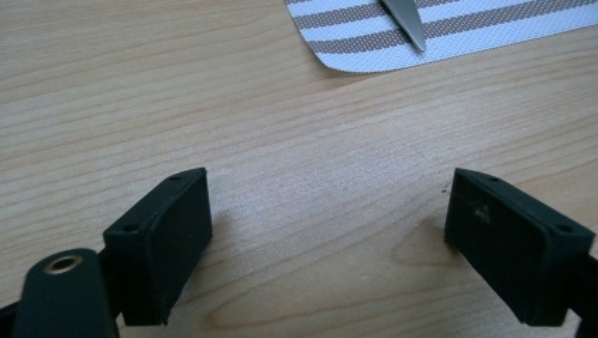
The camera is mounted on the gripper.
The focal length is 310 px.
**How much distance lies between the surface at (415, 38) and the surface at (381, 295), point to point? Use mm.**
116 mm

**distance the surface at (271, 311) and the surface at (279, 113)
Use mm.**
76 mm

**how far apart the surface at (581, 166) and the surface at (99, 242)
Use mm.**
180 mm

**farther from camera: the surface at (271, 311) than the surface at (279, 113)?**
no

